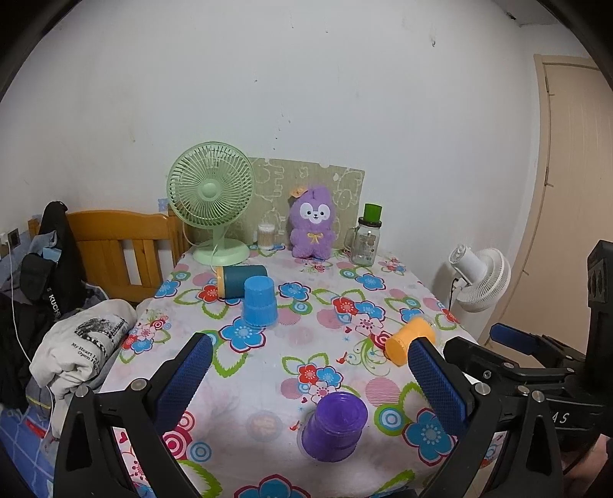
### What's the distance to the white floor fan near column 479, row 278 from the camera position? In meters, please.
0.760 meters

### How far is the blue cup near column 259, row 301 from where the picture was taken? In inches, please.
15.7 inches

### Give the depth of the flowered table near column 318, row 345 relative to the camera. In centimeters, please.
39.6 centimeters

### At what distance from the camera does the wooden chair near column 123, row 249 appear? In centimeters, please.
68.8 centimeters

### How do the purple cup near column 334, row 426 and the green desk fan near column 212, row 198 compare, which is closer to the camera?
the purple cup

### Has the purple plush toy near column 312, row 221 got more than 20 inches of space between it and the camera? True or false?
true

